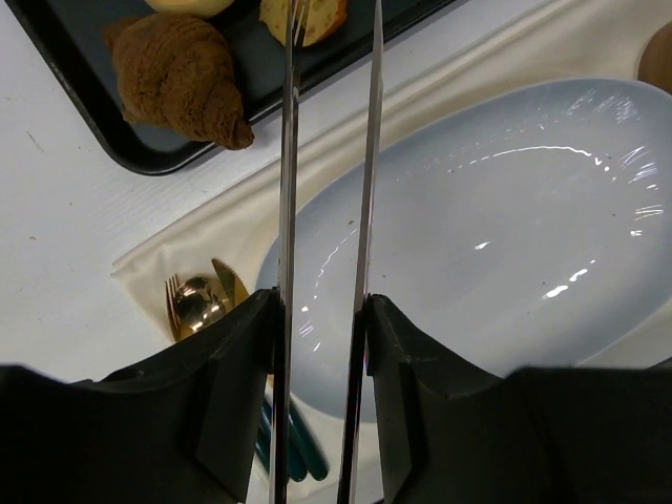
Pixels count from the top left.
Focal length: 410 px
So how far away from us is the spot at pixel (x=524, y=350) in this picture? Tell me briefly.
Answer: Somewhere near 12.0 inches.
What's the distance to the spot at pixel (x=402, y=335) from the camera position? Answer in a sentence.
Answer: It's roughly 4.0 inches from the lens.
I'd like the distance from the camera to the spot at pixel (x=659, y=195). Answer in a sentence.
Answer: It's roughly 10.8 inches from the lens.
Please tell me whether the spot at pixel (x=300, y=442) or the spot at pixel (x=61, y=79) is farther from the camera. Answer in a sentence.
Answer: It would be the spot at pixel (x=300, y=442).
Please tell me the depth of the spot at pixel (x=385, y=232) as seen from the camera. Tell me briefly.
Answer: 11.5 inches, roughly.
